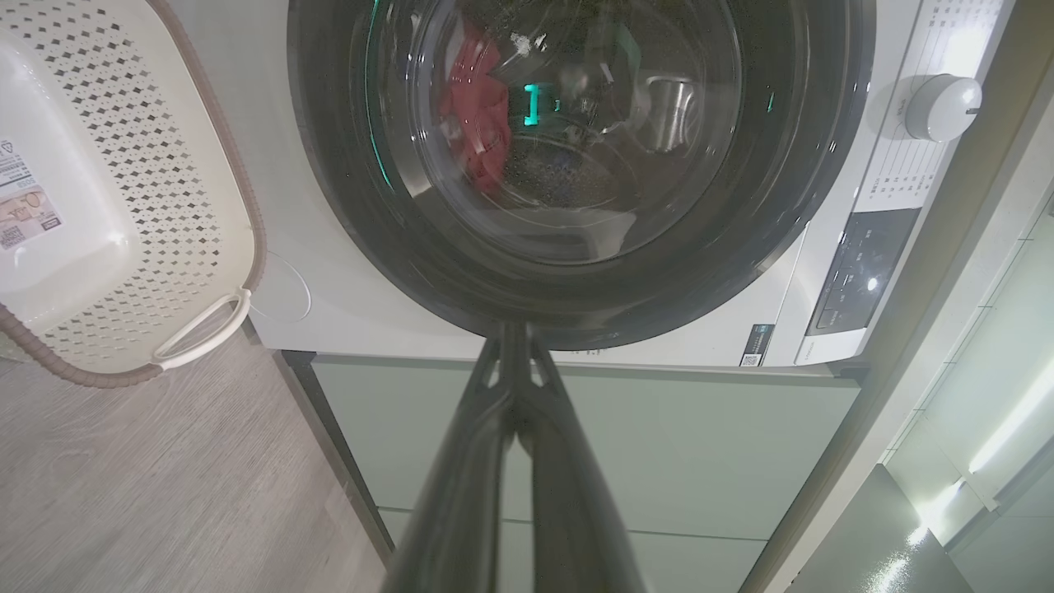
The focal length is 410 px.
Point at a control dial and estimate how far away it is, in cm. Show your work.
Pixel: (938, 106)
Opposite edges: (936, 141), (948, 74)
Size in pixels = √((948 − 936)² + (141 − 74)²) = 68 px
True size ≈ 5.8 cm
Distance from the camera = focal length × true size ÷ size in pixels = 410 × 5.8 ÷ 68 = 35.0 cm
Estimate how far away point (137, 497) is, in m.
0.457
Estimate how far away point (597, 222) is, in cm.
47.7
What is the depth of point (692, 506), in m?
0.745
